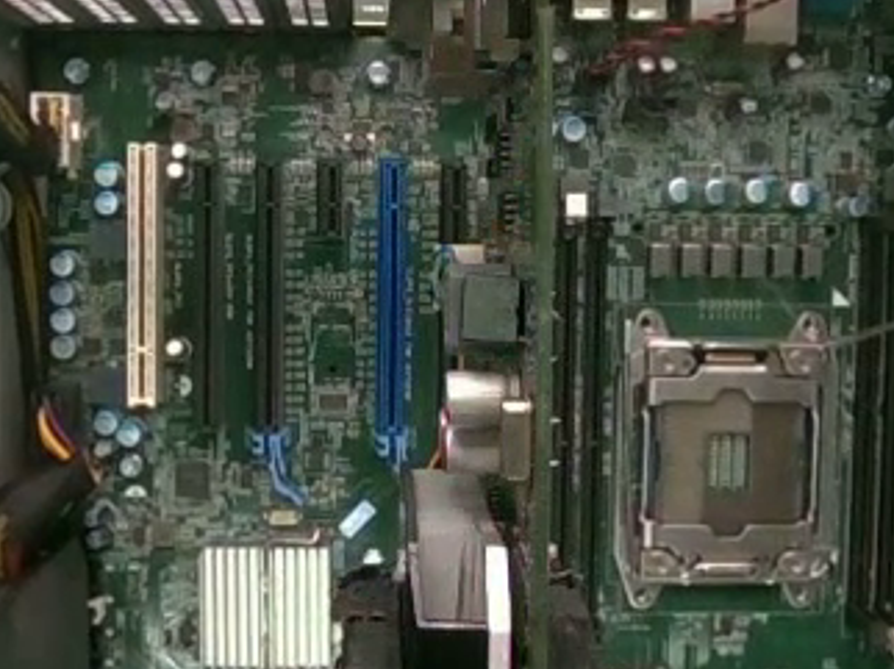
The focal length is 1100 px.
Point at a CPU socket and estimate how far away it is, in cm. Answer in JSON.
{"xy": [720, 417], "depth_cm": 36.9}
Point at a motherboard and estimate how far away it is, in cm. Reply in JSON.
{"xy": [295, 309], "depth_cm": 36.5}
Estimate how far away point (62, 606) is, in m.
0.32
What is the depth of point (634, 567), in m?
0.37
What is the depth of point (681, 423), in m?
0.37
